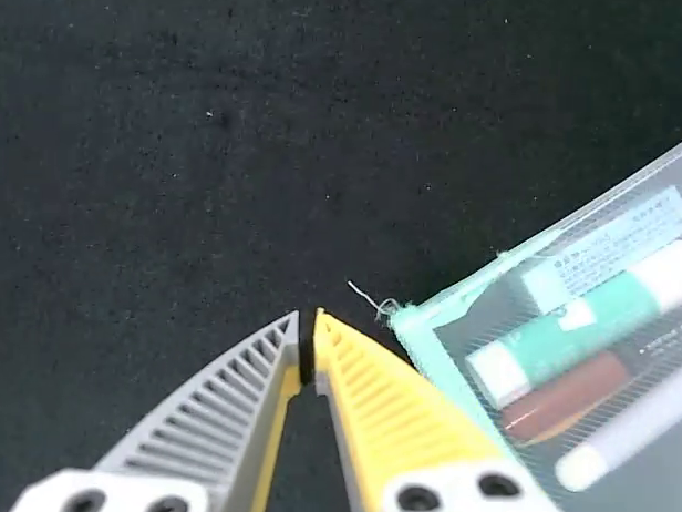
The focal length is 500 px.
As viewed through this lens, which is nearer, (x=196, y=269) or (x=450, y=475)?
(x=450, y=475)

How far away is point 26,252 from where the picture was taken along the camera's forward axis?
199mm

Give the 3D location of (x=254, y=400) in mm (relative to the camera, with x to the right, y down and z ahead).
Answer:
(-17, 28, 98)

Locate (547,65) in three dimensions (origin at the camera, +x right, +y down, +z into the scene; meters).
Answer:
(0.081, -0.075, 0.199)

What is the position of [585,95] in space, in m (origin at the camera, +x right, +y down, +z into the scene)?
(0.094, -0.062, 0.197)

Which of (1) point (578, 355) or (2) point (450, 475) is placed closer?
(2) point (450, 475)

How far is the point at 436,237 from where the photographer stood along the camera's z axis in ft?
0.629

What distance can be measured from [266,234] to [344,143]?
4.7 centimetres

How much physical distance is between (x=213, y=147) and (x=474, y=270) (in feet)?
0.370

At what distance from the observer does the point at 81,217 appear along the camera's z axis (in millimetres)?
199

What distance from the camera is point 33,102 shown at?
0.207 m

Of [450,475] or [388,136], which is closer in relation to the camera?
[450,475]

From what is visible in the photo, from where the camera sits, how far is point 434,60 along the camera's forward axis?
0.660 ft

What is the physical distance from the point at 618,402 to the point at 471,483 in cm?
12.2

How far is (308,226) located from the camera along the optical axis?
7.66 inches

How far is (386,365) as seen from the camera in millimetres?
110

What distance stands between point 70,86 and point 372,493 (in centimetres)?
20.4

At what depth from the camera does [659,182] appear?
0.181 meters

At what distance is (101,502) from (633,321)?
0.534 feet

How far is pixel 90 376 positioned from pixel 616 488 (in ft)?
0.626

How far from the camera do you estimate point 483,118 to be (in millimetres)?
197
